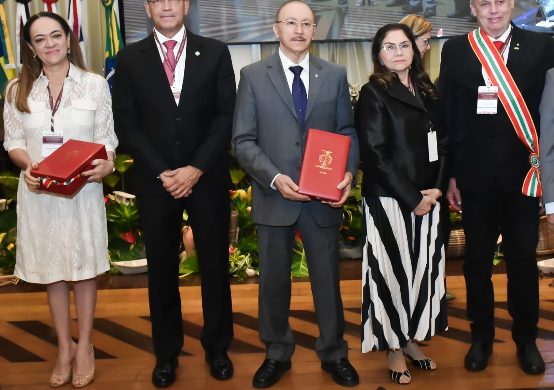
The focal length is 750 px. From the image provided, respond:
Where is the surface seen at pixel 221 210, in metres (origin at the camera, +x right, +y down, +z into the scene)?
(-0.22, 0.06, 3.14)

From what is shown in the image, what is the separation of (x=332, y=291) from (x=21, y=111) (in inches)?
56.0

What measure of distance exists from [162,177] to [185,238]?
1.87 metres

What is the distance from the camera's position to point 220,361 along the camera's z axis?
3211 mm

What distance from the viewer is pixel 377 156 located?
284 cm

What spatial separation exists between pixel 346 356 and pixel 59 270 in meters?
1.20

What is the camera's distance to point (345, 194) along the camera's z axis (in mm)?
2865

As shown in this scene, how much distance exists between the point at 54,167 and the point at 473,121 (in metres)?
1.59

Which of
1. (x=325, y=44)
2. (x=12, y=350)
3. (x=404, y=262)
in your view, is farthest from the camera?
(x=325, y=44)

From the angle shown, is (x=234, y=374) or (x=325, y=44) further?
(x=325, y=44)

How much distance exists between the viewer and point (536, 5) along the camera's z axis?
6942 millimetres

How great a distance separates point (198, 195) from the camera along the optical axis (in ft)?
10.1

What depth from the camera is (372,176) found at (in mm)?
2888

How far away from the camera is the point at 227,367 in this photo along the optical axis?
3.20m

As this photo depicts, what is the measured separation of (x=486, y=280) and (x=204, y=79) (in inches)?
55.7

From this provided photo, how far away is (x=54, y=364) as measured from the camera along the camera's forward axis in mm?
3553

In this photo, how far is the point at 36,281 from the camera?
3053 millimetres

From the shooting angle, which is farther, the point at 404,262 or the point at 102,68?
the point at 102,68

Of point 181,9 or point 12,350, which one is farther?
point 12,350

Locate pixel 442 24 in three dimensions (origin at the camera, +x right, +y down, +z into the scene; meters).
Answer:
(1.62, -1.67, 7.08)

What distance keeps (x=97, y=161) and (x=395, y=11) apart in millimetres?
4832

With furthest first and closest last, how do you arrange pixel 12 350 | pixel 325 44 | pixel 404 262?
pixel 325 44, pixel 12 350, pixel 404 262

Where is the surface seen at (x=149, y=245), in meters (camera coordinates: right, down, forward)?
(-0.51, 0.20, 3.15)
